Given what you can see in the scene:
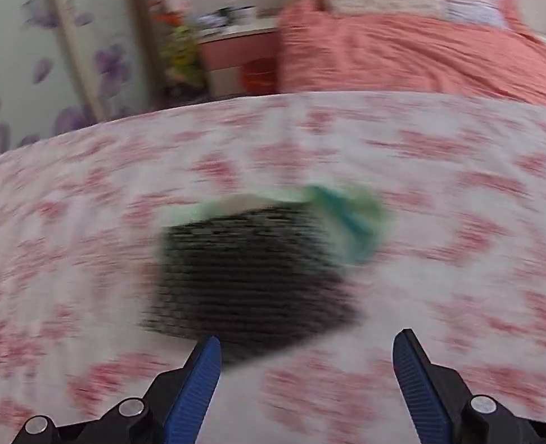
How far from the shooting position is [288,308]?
0.17m

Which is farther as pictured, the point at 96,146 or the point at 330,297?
the point at 96,146

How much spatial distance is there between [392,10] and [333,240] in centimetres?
184.0

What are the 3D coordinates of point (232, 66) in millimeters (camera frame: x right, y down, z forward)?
(-232, -841, 1745)

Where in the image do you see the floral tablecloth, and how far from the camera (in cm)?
(506,278), 16.5 cm

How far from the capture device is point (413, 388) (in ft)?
0.28

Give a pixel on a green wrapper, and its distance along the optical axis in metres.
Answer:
(355,216), 0.202 metres

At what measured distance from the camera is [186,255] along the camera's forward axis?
184 millimetres

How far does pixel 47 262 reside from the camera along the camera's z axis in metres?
0.22

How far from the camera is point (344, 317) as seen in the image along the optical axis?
0.17 meters

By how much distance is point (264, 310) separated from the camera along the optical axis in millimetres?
166

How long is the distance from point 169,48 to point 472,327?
214.6cm

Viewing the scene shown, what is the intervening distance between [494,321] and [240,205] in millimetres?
155

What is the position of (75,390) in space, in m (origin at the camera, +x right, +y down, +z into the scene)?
(-0.111, 0.088, 0.151)

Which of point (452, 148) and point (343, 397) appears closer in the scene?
point (343, 397)

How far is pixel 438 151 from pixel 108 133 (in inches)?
13.27

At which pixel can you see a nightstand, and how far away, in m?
(237,53), 1.689 m

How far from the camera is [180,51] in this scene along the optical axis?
6.044 ft

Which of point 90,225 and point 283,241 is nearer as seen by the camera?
point 283,241

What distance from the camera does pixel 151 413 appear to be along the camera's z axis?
72 mm
